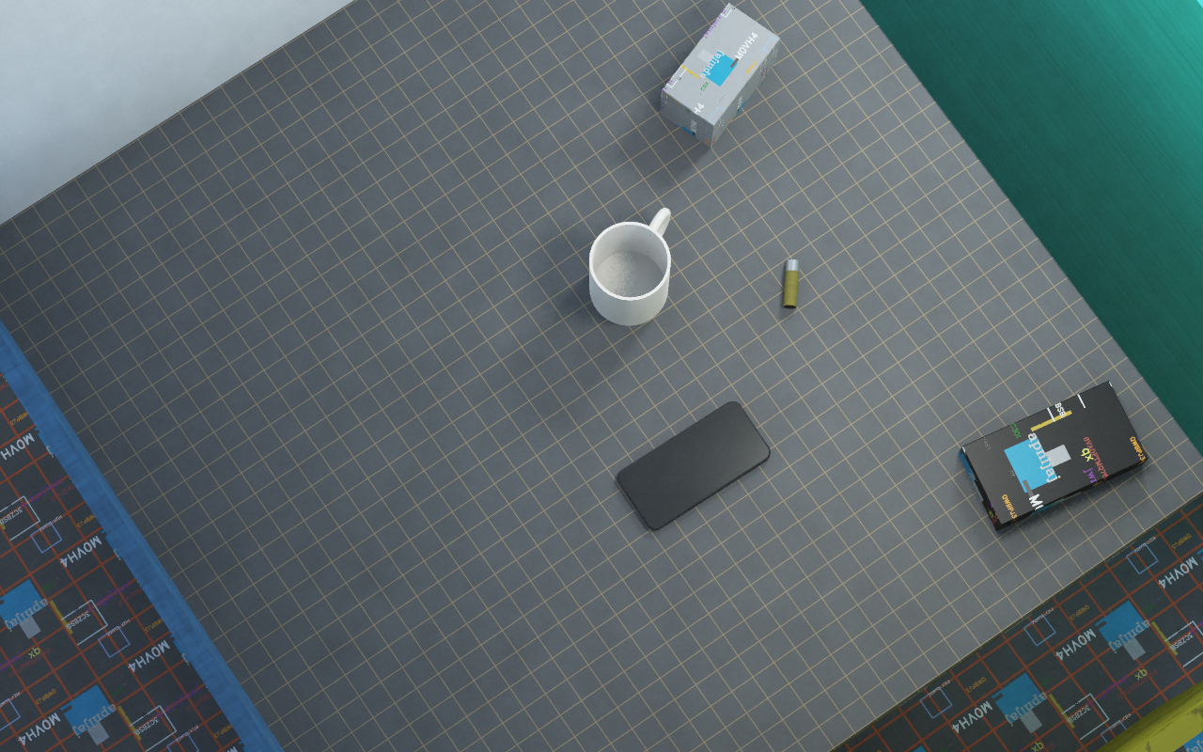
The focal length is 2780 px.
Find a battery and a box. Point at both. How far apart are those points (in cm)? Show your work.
Battery: at (791, 284), depth ≈ 288.5 cm
Box: at (1053, 455), depth ≈ 282.2 cm
Difference across the image ≈ 31.5 cm
Depth difference = 288.5 - 282.2 = 6.3 cm
Distance = √(difference across the image² + depth difference²) = √(31.5² + 6.3²) = 32.1 cm
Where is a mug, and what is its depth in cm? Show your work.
Location: (631, 271)
Edges: (630, 222), (630, 324)
Apparent span = 324 - 222 = 102 px
Actual span ≈ 10.7 cm
Depth = focal length × actual span / apparent span = 2780 × 10.7 / 102 = 291.6 cm
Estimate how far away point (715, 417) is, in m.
2.857
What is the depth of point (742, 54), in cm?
288.0
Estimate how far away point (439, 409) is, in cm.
286.7
